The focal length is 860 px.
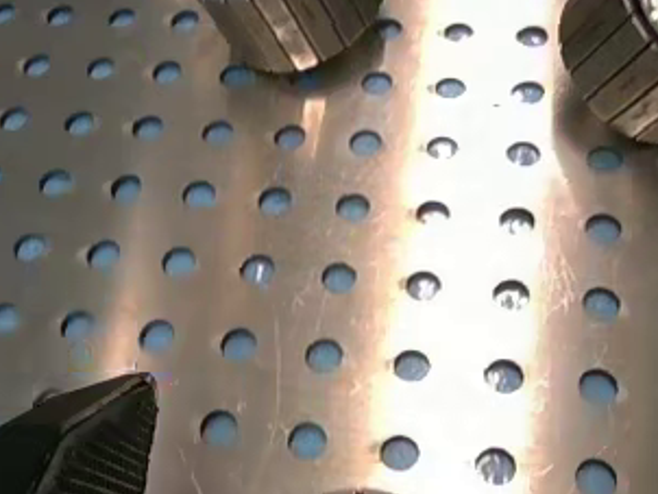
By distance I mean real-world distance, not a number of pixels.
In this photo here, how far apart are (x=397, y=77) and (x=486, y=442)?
0.261 feet

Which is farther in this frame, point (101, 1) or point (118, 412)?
point (101, 1)

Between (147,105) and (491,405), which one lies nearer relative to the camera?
(491,405)

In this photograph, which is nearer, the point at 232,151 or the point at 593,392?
the point at 593,392

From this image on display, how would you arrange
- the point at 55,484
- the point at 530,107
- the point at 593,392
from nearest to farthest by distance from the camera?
1. the point at 55,484
2. the point at 593,392
3. the point at 530,107

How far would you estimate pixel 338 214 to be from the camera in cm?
16.1

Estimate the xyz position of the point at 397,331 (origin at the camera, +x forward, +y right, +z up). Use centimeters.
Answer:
(14.6, 1.2, -1.5)

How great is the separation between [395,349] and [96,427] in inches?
2.66

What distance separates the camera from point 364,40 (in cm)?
18.4

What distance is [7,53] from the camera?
0.197 m

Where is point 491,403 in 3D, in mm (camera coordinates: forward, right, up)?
(137, 26, -25)

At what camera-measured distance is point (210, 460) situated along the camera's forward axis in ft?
0.451

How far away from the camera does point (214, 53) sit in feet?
0.617

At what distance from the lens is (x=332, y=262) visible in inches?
6.15

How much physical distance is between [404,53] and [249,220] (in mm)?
49

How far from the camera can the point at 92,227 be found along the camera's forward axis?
168mm

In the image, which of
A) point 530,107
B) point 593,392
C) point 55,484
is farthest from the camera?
point 530,107

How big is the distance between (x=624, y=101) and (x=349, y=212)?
0.053 meters

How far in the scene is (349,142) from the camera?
17.0 cm

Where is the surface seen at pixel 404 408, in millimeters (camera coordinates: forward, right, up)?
(138, 12, -26)

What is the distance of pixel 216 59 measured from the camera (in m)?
0.187

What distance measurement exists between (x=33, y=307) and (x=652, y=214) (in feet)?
0.373
